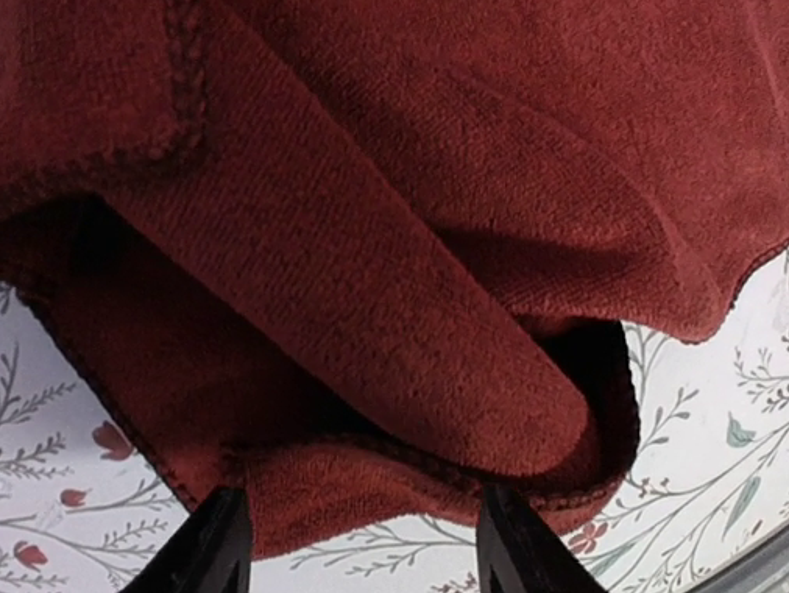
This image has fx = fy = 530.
fingertips—the towel at 334,159 distance? Roughly is fine. Write numbers in words. -> Seven centimetres
